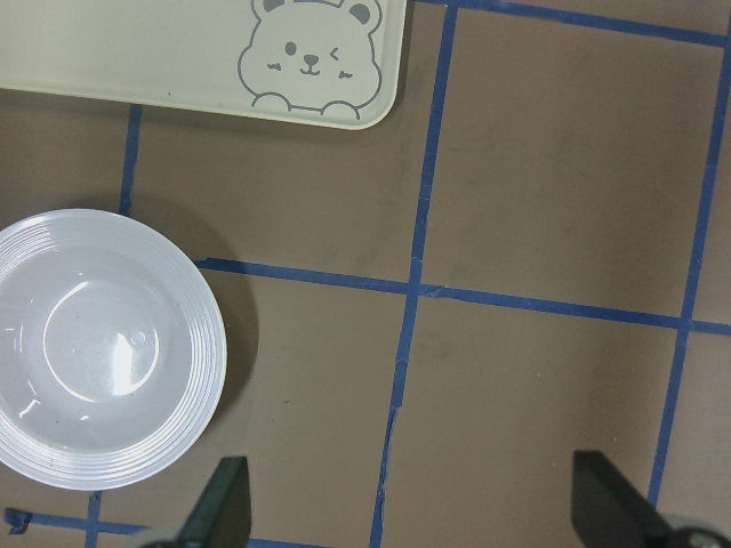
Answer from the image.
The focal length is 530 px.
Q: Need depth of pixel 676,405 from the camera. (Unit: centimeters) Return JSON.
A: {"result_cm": 46.4}
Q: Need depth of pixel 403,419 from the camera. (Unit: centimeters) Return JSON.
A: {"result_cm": 45.7}
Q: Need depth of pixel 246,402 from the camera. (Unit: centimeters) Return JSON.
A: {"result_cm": 45.2}
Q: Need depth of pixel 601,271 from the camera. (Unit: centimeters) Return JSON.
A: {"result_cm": 45.2}
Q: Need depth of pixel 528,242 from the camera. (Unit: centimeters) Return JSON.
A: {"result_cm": 44.8}
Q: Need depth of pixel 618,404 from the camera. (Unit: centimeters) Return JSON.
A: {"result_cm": 46.2}
